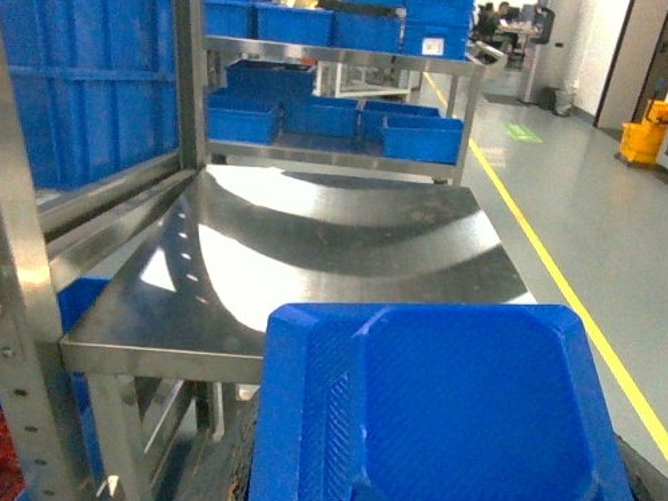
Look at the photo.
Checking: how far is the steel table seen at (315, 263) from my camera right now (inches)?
30.2 inches
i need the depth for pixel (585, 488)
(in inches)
2.4 inches
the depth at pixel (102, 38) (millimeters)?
839 millimeters
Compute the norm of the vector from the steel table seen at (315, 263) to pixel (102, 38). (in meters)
0.470 meters
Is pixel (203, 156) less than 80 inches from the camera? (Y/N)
Y
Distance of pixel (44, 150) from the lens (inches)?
31.6 inches
